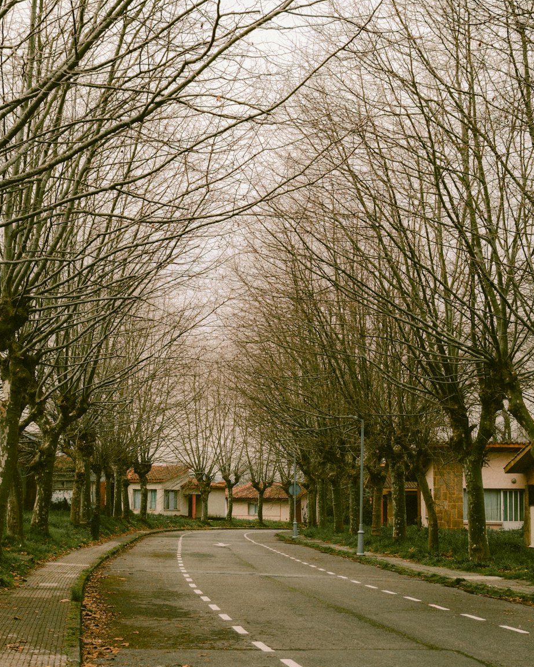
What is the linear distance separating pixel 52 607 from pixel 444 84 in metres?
10.4

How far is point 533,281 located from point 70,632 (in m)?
10.5

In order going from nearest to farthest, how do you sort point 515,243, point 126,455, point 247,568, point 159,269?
1. point 159,269
2. point 515,243
3. point 247,568
4. point 126,455

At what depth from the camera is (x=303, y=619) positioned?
13.5m

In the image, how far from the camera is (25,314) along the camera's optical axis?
15.6 metres

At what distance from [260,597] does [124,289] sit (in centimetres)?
675

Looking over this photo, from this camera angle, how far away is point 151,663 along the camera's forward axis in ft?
31.6

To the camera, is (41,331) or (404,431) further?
(404,431)

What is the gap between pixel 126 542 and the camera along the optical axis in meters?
36.7

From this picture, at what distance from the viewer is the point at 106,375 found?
30.7 m

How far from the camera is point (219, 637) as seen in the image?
11.6 metres

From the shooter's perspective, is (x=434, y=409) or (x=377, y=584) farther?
(x=434, y=409)

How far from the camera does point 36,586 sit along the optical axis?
644 inches

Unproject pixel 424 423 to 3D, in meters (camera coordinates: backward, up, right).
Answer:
(-30.76, -3.23, 5.63)

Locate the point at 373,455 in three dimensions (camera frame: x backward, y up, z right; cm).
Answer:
(-3809, -541, 471)

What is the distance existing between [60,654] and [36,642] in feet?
3.01

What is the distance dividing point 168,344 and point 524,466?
19692 mm

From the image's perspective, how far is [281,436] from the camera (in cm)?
4813

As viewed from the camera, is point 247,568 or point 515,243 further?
point 247,568

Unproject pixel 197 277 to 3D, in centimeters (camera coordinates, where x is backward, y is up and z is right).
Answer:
(-1702, 111, -137)

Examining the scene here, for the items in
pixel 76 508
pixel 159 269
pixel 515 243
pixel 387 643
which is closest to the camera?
pixel 387 643

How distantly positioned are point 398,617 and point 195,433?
52133 mm

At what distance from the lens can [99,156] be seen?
1505 cm
